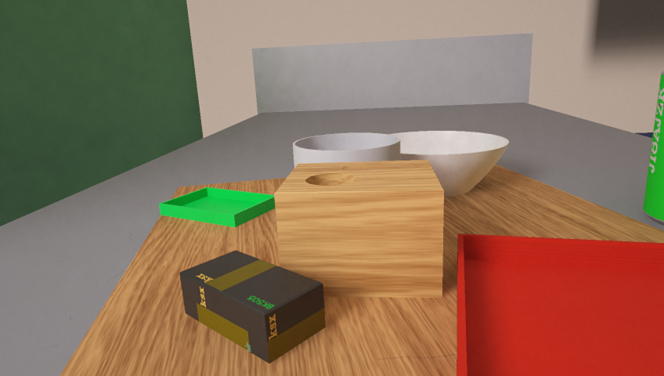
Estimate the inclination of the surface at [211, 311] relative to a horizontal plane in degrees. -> about 90°
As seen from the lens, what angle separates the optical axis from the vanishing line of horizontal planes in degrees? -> about 15°
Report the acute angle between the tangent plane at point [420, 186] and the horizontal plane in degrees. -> about 1°
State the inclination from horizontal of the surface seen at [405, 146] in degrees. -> about 59°
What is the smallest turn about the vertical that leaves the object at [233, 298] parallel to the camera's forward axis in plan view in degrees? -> about 47°
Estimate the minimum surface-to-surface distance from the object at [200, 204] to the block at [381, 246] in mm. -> about 74 millimetres
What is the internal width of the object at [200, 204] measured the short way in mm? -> about 56 millimetres
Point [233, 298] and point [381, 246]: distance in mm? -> about 81 millimetres
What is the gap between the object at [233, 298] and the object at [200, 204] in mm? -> about 110 millimetres
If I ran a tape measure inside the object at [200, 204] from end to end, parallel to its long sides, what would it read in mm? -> about 84 millimetres
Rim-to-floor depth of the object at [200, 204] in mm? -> about 9 millimetres
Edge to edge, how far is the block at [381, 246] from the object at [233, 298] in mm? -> about 9 millimetres
